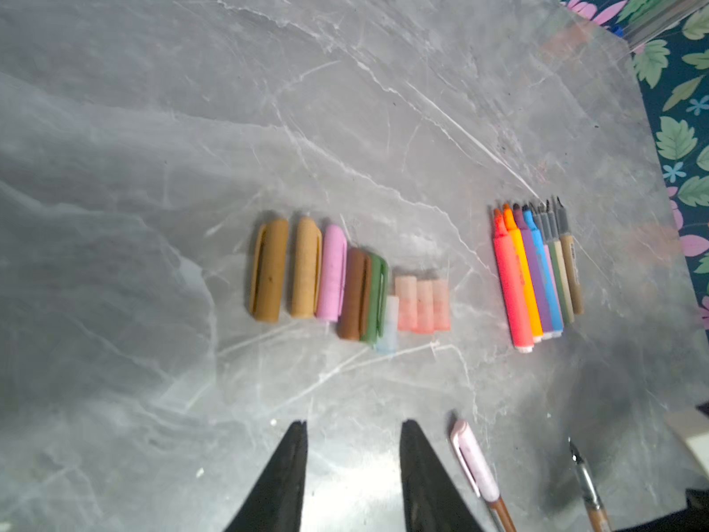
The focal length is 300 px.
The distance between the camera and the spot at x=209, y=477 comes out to 6.0 inches.
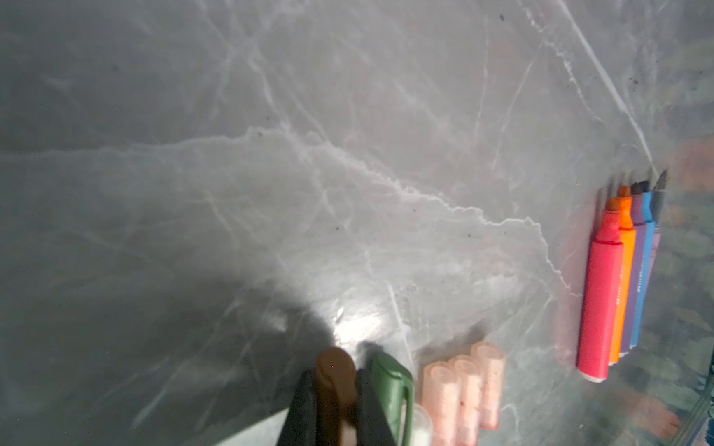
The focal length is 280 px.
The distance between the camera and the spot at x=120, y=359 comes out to 2.6 inches.
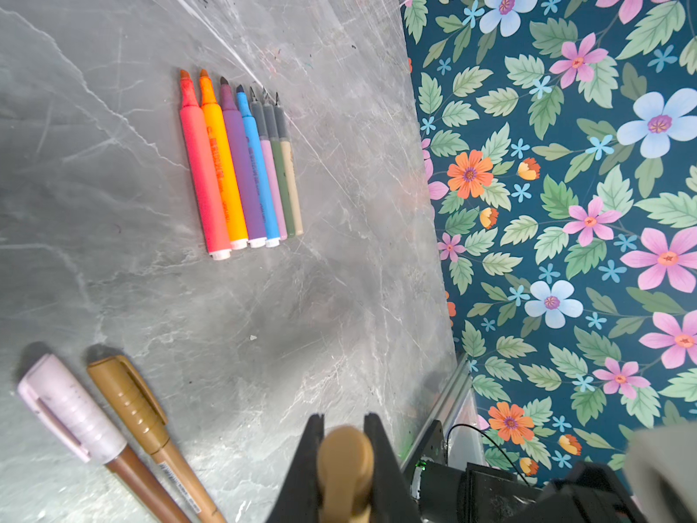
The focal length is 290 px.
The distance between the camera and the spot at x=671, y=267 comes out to 18.1 inches.
